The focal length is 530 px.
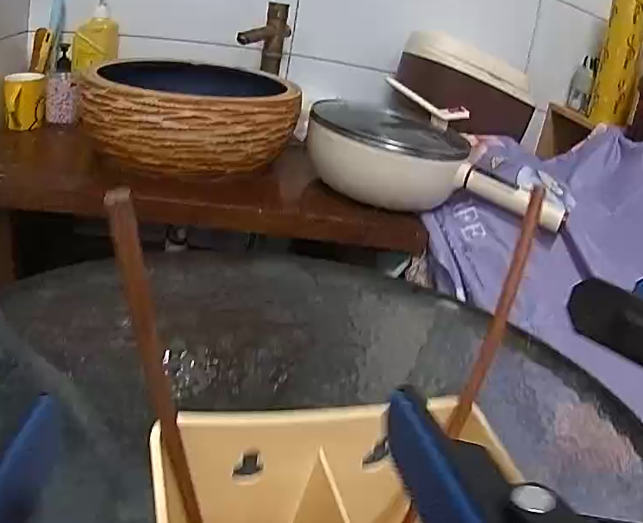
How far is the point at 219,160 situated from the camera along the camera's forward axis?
2.561 ft

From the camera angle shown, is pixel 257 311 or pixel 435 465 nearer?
pixel 435 465

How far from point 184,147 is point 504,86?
2.148 feet

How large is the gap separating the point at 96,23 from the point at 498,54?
94.0 centimetres

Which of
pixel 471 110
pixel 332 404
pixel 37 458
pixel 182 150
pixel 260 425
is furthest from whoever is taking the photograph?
pixel 471 110

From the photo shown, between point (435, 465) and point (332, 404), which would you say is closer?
point (435, 465)

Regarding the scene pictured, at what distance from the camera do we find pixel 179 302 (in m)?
0.528

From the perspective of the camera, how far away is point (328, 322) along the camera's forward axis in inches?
21.99

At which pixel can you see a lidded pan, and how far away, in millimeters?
[383,156], 786 millimeters

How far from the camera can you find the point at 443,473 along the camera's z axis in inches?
3.62

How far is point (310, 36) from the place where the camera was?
3.620 ft

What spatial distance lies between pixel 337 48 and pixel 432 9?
25.1 centimetres

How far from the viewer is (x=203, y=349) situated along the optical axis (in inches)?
18.60

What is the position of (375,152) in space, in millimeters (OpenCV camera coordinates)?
(84, -163, 787)

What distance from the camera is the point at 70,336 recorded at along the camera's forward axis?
17.30 inches

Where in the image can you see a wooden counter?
[54,176]

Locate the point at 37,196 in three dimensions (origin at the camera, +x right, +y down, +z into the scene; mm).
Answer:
(-418, -98, 700)

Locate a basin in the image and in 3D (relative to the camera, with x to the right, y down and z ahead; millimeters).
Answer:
(191, 116), at (-181, -207, 719)

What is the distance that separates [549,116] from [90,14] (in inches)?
45.77

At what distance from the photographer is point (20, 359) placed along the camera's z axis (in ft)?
1.295

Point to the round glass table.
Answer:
(270, 337)
